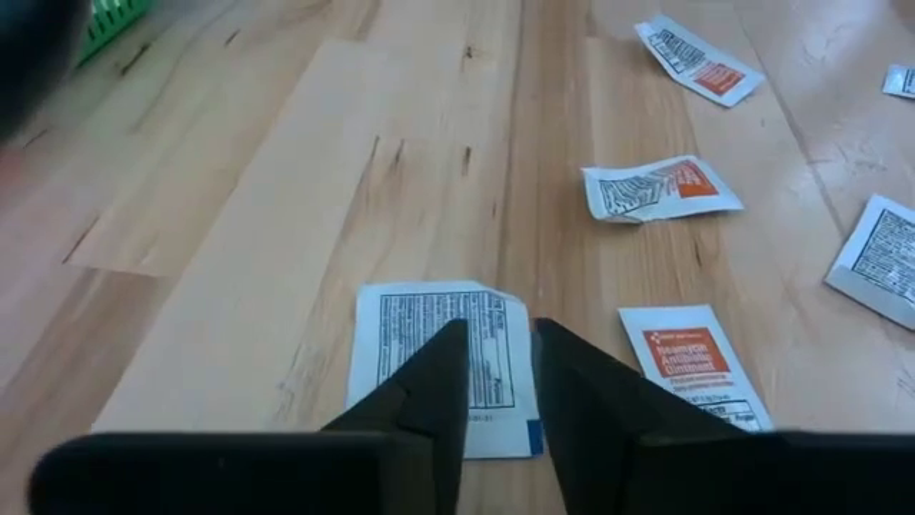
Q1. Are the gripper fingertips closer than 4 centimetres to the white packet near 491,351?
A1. Yes.

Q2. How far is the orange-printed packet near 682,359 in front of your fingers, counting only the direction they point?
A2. 0.7 inches.

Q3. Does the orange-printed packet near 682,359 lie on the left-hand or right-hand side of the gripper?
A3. Right.

